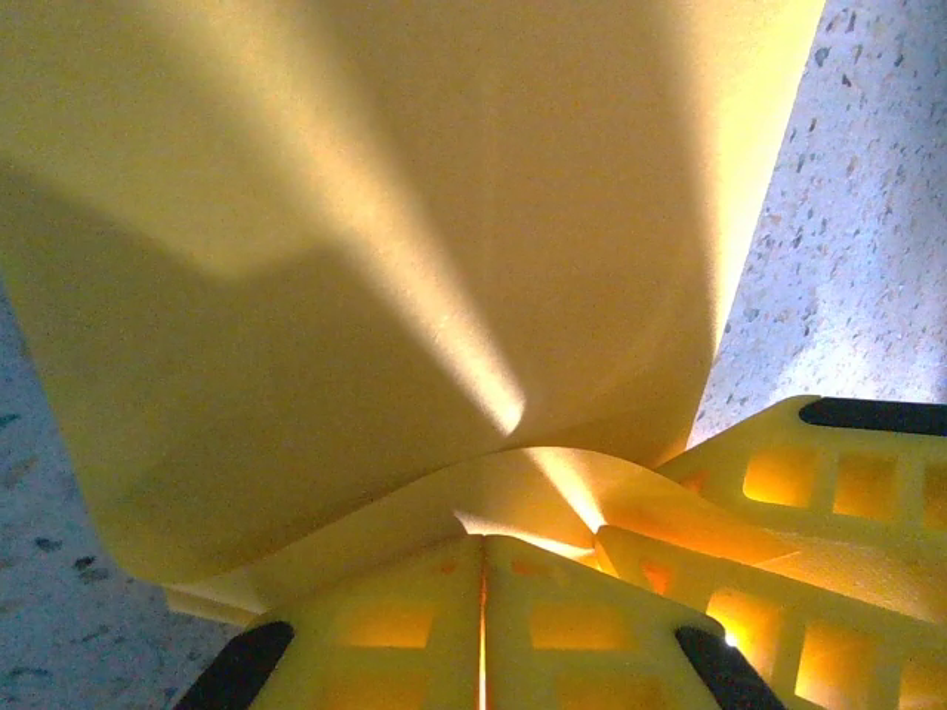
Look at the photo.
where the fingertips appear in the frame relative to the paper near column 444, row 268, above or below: below
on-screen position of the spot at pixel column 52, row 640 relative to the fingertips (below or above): below
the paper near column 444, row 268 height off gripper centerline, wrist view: up 5.0 cm
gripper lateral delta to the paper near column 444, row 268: left 0.5 cm
